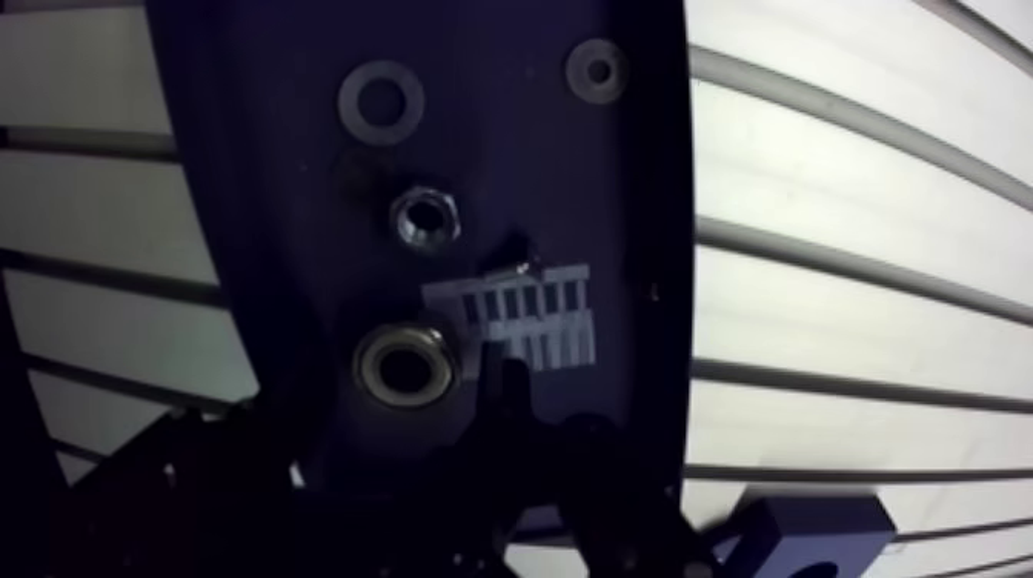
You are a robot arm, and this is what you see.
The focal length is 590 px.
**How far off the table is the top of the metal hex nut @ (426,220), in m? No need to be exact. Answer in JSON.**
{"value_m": 0.02}

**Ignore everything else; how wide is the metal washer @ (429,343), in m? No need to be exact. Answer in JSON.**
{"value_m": 0.03}

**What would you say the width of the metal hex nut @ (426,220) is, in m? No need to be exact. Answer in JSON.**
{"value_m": 0.02}

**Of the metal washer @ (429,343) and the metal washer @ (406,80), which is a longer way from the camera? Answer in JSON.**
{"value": "metal washer @ (429,343)"}

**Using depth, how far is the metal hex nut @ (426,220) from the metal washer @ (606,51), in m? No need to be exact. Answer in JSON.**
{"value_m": 0.07}

